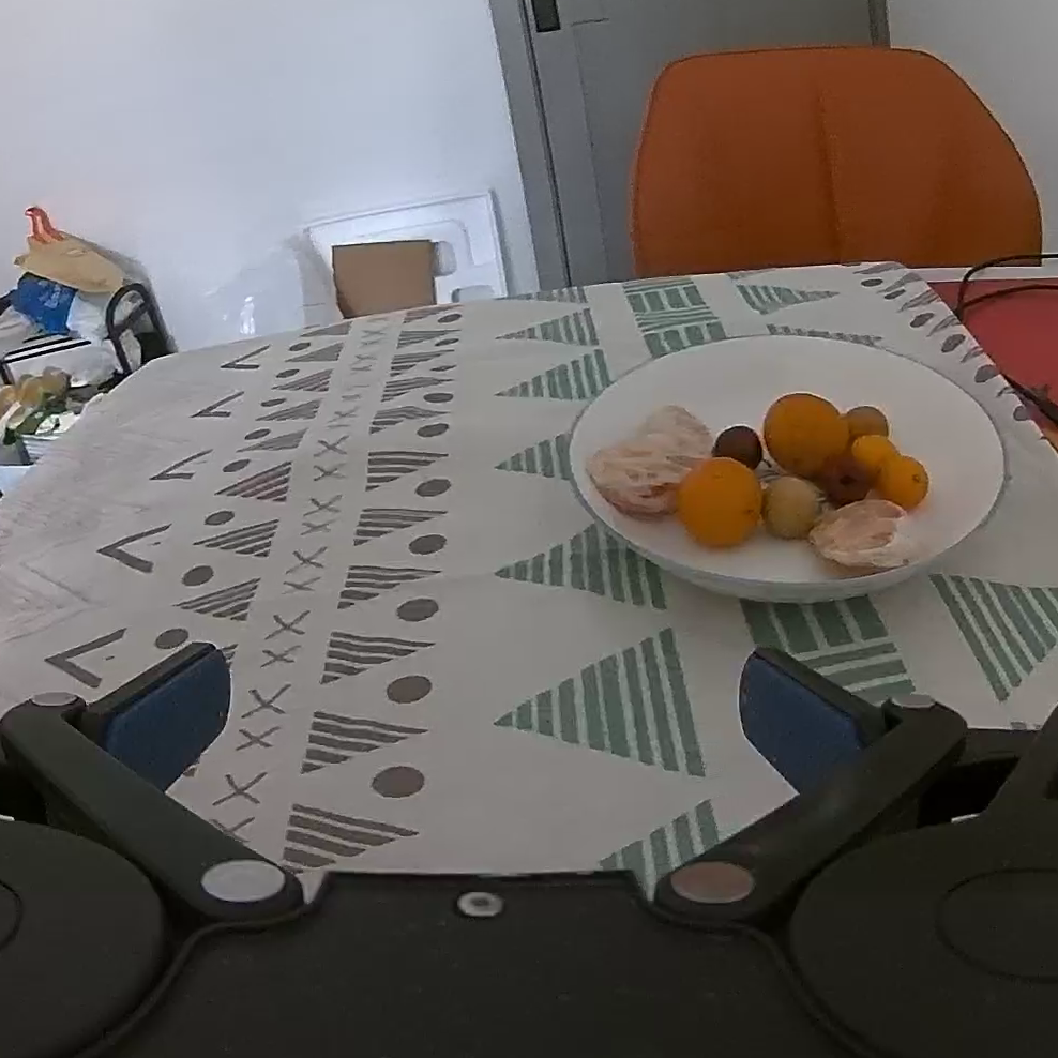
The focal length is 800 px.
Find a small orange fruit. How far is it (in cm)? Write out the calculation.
Location: (722, 494)
Edge pixels: (720, 458), (720, 547)
Apparent size = 547 - 458 = 89 px
Real size ≈ 3.8 cm
Depth = focal length · real size / apparent size = 800 · 3.8 / 89 = 34.2 cm
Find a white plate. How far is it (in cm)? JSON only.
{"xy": [727, 383], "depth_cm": 42.2}
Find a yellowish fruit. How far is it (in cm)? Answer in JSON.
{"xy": [805, 432], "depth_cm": 35.4}
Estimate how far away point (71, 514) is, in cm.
48.5
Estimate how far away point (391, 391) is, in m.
0.531
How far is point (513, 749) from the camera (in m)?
0.281
